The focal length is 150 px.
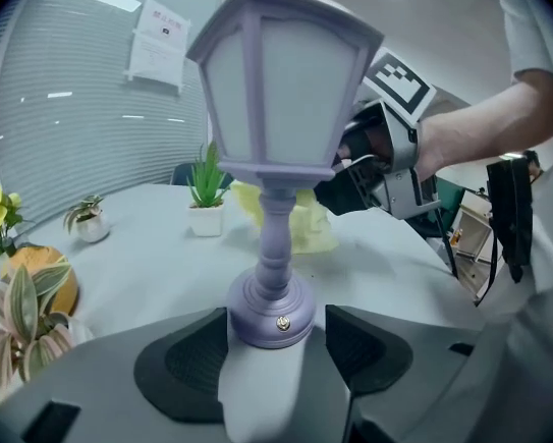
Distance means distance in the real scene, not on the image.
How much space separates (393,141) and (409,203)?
65 millimetres

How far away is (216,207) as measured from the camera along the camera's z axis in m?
0.204

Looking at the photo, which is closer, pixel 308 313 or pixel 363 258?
pixel 308 313

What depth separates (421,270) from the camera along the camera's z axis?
0.165 metres

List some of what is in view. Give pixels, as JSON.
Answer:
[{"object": "cloth", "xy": [301, 219]}]

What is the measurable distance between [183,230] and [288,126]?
246mm

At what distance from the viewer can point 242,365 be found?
7.7 centimetres

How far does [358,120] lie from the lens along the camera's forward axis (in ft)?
0.340

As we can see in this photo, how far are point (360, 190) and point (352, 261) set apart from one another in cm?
9.3

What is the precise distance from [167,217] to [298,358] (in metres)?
0.317

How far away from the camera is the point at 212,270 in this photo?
0.515ft

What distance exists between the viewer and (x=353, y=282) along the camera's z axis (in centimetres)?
15.0

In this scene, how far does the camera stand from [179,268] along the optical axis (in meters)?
0.153

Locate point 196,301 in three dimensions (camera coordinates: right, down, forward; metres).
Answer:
(-0.073, 0.071, 0.118)

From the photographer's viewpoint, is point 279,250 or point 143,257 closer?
point 279,250

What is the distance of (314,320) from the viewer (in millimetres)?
108

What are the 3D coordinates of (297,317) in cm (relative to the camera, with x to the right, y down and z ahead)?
(1.5, 6.9, 9.8)

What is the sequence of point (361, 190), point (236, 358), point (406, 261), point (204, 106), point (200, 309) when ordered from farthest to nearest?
point (204, 106), point (406, 261), point (361, 190), point (200, 309), point (236, 358)
